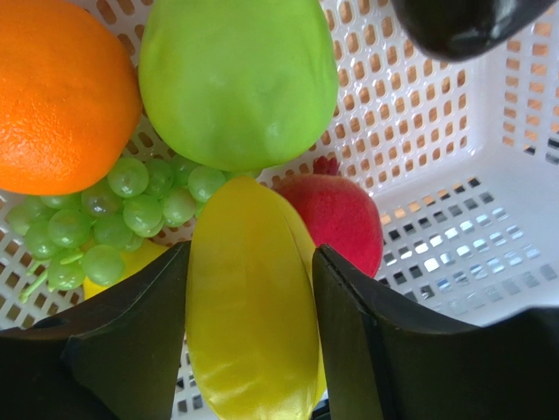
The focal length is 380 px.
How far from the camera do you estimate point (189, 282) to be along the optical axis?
0.448ft

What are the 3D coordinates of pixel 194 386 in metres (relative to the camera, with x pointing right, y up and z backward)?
(-0.056, -0.115, -0.241)

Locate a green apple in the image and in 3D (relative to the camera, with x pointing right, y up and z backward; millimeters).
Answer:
(237,79), at (-14, 45, -127)

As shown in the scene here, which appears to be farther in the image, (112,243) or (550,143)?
(550,143)

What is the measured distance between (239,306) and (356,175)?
15.8 cm

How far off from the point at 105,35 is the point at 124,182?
2.50 inches

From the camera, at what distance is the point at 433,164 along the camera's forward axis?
10.49 inches

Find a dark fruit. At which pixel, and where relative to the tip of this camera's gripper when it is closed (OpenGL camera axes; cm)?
[461,21], offset (8.5, 9.2, -0.5)

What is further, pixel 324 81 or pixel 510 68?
pixel 510 68

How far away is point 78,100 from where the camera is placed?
0.406 feet

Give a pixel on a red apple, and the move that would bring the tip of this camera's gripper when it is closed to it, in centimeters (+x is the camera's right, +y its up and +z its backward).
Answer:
[339,214], offset (4.2, 1.4, -4.3)

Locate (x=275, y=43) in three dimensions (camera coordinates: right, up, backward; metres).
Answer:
(-0.002, 0.056, -0.126)

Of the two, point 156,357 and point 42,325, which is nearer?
point 42,325

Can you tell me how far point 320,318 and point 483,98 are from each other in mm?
188

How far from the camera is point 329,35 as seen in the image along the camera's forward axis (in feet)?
0.47

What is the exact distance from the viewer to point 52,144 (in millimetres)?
126

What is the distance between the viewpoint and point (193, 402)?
0.24 meters

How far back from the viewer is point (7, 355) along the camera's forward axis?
0.04m

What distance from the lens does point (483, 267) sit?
0.763 ft

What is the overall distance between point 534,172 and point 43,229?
0.28m

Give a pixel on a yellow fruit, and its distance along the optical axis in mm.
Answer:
(251, 298), 125 mm
